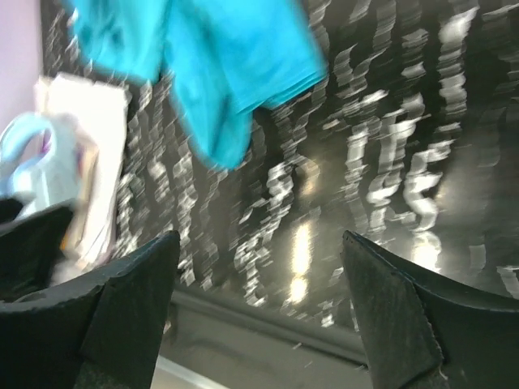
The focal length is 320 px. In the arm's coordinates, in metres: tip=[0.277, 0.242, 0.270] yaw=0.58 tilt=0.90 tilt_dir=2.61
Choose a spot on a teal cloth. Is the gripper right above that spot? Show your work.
Teal cloth: at (238, 56)
Spot straight below the gripper: (366, 195)
Error right in the picture ≈ -0.155 m
Error up in the picture ≈ 0.176 m
Picture right, in the arm's axes = (cos(yaw), sin(yaw)) = (cos(0.58), sin(0.58)) = (0.836, 0.548)
Picture up, in the arm's axes = (-sin(yaw), cos(yaw)) = (-0.548, 0.836)
Move = error right × picture right + error up × picture up = -0.155 × (0.836, 0.548) + 0.176 × (-0.548, 0.836) = (-0.226, 0.062) m
Target = tip + move = (0.277, 0.242) + (-0.226, 0.062) = (0.051, 0.304) m
Length of the move = √((-0.226)² + 0.062²) = 0.234 m
Lined up (within 0.02 m)? 0.234 ≥ 0.02, so no
